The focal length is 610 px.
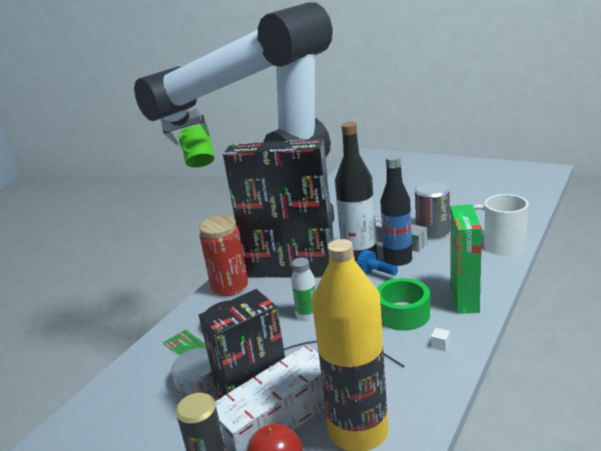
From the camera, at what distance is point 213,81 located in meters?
1.37

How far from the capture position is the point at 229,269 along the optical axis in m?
1.21

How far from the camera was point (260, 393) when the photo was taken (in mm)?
888

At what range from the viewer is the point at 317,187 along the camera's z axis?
46.14 inches

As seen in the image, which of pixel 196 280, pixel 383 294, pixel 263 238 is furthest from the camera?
pixel 196 280

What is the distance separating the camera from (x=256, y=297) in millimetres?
937

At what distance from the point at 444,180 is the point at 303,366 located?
85.0 centimetres

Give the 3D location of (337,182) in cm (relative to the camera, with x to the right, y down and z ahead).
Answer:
(7.4, -8.7, 122.4)

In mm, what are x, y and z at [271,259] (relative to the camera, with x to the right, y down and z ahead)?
(-61, 70, 1268)

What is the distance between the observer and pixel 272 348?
3.071 feet

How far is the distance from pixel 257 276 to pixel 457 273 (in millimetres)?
427

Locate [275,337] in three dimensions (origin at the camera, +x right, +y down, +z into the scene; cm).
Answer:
(-3.9, 17.2, 93.2)

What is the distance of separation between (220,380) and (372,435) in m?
0.24

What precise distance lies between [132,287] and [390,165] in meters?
1.96

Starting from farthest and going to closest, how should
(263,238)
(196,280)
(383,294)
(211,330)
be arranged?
(196,280) > (263,238) > (383,294) > (211,330)

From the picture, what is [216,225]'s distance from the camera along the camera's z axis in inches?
47.29

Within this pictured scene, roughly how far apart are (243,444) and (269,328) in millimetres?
169

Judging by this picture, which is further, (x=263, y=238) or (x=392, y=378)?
(x=263, y=238)

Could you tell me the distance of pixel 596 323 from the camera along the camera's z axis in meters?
2.27

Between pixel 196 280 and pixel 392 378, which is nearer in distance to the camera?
pixel 392 378

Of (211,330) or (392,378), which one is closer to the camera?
(211,330)

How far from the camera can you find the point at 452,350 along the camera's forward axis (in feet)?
3.38

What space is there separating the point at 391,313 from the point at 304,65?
543 mm
